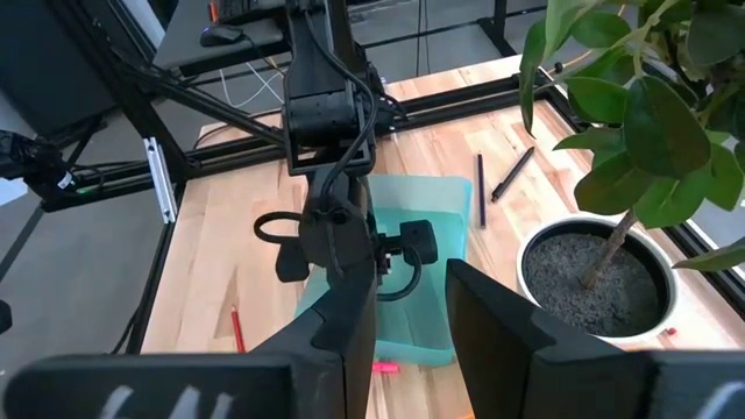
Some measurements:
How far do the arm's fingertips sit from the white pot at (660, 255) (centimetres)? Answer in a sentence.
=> Right now, the white pot is 33.4 centimetres from the gripper tips.
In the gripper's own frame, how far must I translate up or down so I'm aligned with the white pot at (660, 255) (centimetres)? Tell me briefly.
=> Move 10.2 centimetres down.
